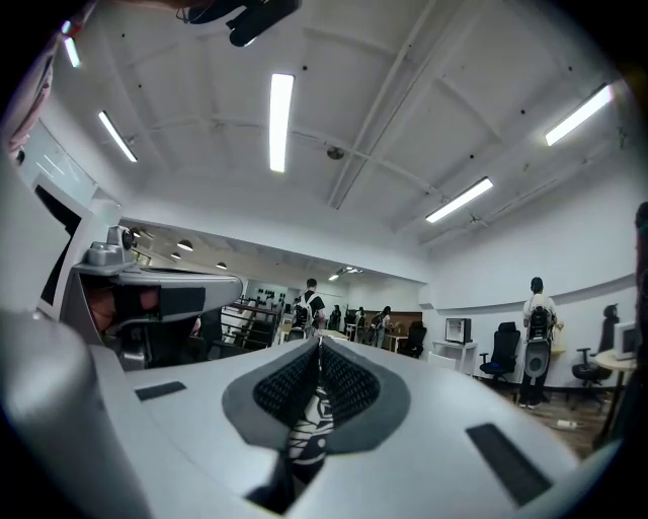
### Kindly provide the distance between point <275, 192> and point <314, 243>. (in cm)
135.7 cm

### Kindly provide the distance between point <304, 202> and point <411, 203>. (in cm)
215.1 cm

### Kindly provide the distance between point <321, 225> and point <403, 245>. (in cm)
199.4 cm

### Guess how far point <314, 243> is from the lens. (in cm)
281.5 cm

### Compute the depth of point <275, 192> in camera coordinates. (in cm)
288.6 cm

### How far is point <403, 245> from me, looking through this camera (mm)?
3350 mm

